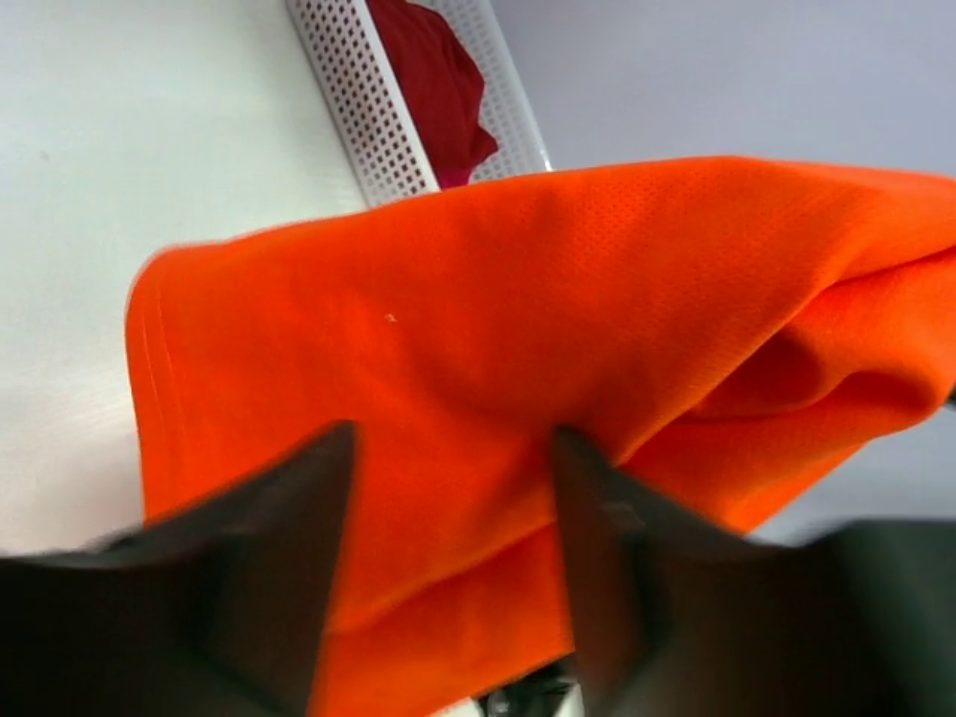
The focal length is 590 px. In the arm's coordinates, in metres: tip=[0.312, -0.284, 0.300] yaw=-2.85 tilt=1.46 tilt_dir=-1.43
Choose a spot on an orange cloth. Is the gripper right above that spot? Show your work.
Orange cloth: at (738, 320)
Going straight down, the gripper lands at: (450, 434)
Error right in the picture ≈ 0.000 m
Error up in the picture ≈ 0.005 m
Picture right, in the arm's axes = (cos(yaw), sin(yaw)) = (cos(-2.85), sin(-2.85)) = (-0.958, -0.287)
Picture up, in the arm's axes = (-sin(yaw), cos(yaw)) = (0.287, -0.958)
Move = error right * picture right + error up * picture up = 0.000 * (-0.958, -0.287) + 0.005 * (0.287, -0.958) = (0.001, -0.005) m
New position = tip + move = (0.312, -0.284) + (0.001, -0.005) = (0.313, -0.289) m
Length of the move = sqrt(0.001^2 + (-0.005)^2) = 0.005 m
Lined up (within 0.02 m)? 0.005 < 0.02, so yes
